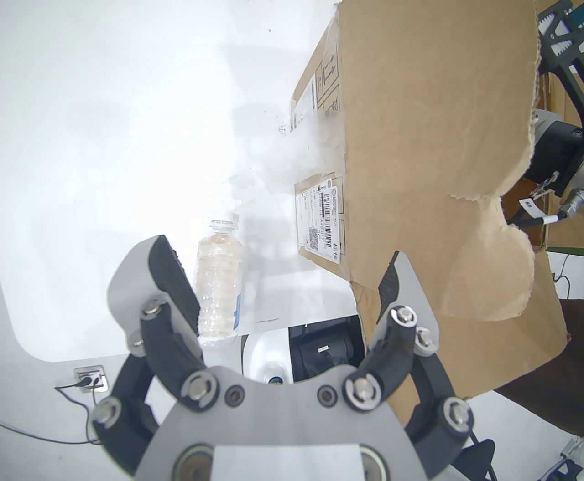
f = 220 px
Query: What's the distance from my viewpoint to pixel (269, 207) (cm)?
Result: That's 38.7 centimetres.
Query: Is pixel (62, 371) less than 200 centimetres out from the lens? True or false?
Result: true
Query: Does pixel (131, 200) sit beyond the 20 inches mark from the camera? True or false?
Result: false
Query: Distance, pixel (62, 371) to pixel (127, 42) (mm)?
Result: approx 1247 millimetres
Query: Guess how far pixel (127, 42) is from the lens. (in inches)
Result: It's about 12.4 inches away.
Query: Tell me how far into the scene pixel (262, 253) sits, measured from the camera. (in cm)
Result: 38.8 centimetres.
